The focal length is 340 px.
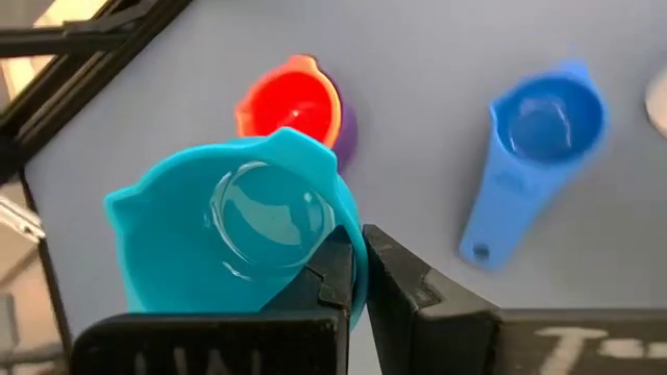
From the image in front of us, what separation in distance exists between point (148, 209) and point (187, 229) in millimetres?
15

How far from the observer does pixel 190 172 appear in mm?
109

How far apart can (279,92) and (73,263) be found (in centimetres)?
32.8

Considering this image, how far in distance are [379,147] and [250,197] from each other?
0.172m

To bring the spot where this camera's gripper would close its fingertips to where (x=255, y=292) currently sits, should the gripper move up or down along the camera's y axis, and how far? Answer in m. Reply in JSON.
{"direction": "down", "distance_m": 0.020}

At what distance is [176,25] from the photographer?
0.375 metres

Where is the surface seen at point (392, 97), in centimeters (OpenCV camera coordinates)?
(5.2, -7.4, 27.8)

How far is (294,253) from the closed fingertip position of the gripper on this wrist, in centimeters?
3.0

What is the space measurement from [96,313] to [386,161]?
1.129 ft

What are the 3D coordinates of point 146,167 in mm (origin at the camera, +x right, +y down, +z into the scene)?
(-196, -22, 364)

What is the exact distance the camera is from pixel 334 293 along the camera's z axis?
0.065 meters

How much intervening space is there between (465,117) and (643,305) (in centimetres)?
16.4

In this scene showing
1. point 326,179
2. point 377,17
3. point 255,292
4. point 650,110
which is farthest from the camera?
point 377,17

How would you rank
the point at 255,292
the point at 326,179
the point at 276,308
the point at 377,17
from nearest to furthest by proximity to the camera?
the point at 276,308, the point at 326,179, the point at 255,292, the point at 377,17

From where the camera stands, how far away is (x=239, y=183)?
0.122m

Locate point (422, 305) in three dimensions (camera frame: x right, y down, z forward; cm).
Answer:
(1.7, 2.1, 6.1)

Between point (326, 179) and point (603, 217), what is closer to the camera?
point (326, 179)

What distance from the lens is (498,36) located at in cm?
25.6

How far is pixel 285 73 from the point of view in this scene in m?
0.243

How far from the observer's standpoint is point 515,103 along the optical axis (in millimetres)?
223

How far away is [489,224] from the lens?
0.227 m

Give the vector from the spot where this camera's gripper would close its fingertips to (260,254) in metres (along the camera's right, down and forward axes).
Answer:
(-0.037, 0.007, 0.020)

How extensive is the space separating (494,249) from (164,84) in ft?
1.180

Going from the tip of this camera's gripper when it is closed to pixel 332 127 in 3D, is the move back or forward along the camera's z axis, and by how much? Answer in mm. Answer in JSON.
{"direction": "forward", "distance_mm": 122}

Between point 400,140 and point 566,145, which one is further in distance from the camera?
point 400,140

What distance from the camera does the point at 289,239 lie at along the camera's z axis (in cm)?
12.7
